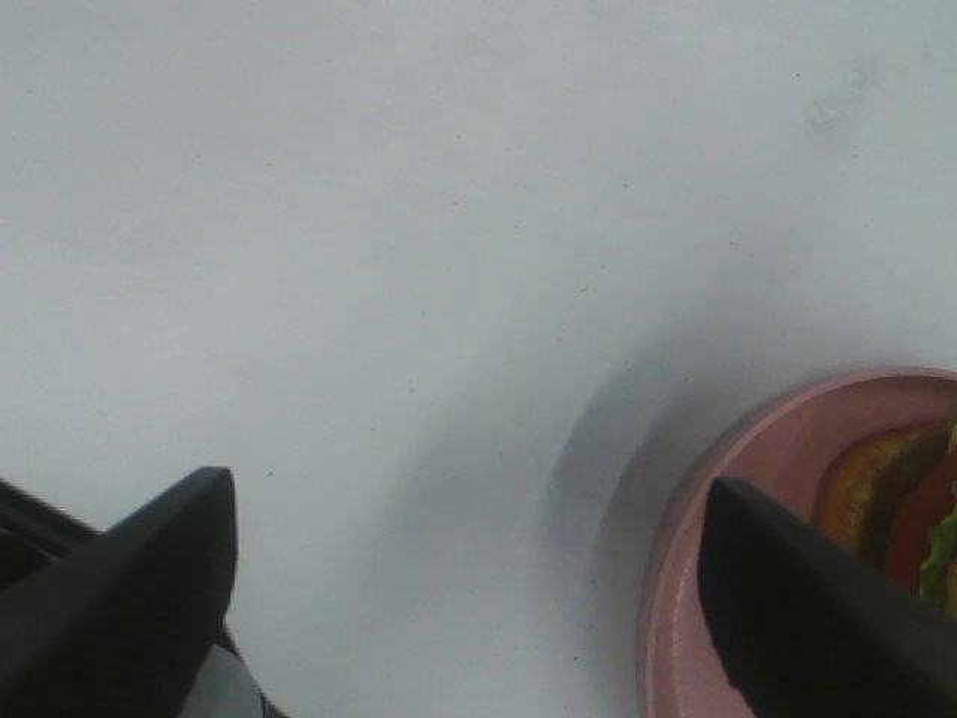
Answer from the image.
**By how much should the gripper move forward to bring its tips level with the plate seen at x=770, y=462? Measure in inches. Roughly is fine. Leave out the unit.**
5

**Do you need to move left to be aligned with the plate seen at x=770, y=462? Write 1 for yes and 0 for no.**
0

